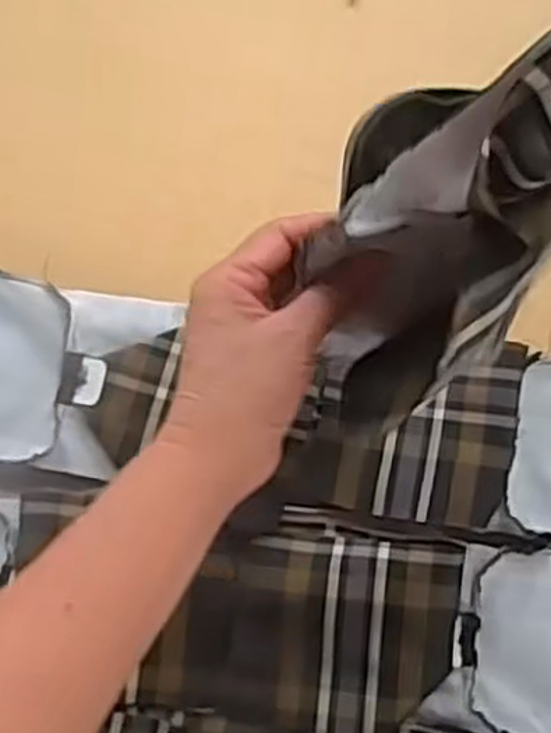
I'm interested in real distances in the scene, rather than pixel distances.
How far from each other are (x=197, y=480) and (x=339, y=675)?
0.237 metres

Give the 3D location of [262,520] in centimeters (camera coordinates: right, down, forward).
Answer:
(-0.8, 9.6, 59.7)

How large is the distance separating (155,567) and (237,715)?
0.245 metres

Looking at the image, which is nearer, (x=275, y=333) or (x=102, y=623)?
(x=102, y=623)

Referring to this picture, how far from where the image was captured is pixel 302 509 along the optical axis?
0.596 m

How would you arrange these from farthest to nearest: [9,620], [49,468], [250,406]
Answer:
[49,468] → [250,406] → [9,620]

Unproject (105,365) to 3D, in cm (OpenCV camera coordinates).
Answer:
(-10.3, 0.0, 57.6)

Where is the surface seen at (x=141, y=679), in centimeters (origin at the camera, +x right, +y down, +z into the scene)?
(-7.9, 18.5, 56.8)

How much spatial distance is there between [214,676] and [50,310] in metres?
0.242

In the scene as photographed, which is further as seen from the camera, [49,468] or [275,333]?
[49,468]

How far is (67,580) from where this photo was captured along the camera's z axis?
1.181 ft

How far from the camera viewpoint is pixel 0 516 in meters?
0.553

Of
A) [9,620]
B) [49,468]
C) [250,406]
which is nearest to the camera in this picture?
[9,620]

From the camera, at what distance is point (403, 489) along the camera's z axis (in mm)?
584

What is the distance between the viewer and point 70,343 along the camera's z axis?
575mm

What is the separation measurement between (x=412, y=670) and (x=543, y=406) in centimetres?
18.1

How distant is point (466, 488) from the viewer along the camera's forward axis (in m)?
0.573

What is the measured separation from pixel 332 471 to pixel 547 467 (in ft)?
0.442

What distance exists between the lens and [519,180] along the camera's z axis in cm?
31.6

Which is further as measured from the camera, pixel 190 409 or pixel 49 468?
pixel 49 468

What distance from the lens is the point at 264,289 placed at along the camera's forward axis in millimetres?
431

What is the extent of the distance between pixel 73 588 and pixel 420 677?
28.2 cm

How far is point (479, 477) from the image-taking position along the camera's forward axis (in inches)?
22.56
